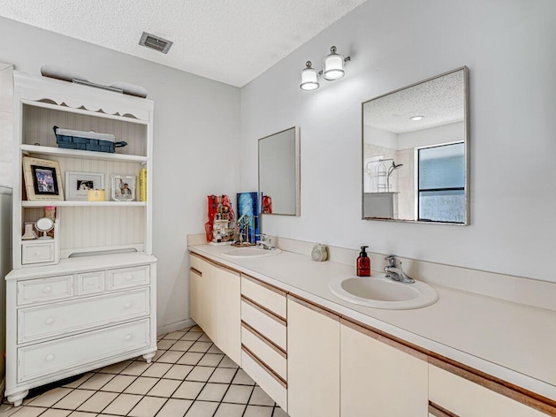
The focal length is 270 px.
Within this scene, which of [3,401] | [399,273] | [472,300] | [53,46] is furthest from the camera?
[53,46]

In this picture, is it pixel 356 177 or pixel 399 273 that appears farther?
pixel 356 177

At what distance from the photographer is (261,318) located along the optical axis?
1.69m

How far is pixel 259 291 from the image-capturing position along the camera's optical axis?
66.8 inches

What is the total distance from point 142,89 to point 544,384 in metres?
2.72

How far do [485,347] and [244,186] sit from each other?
253 cm

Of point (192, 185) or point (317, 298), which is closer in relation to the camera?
point (317, 298)

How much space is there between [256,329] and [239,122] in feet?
7.33

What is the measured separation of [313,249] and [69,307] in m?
1.72

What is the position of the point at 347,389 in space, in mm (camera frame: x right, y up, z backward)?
(289, -748, -1131)

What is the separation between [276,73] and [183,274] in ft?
6.98

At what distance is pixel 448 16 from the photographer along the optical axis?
4.41ft

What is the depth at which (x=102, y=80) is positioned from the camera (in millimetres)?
2339

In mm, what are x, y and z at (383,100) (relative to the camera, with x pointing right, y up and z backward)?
(632, 649, -1639)

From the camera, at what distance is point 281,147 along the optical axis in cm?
246

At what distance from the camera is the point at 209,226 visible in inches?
111

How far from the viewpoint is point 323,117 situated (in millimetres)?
2042

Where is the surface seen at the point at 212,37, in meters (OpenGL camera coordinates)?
(-0.52, 1.35, -2.17)

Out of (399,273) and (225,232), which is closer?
(399,273)

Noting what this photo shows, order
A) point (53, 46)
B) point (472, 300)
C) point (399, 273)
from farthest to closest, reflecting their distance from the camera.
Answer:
1. point (53, 46)
2. point (399, 273)
3. point (472, 300)

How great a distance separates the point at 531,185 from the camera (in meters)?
1.10

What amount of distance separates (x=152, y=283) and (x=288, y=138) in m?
1.64

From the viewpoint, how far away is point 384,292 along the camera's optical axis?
145cm
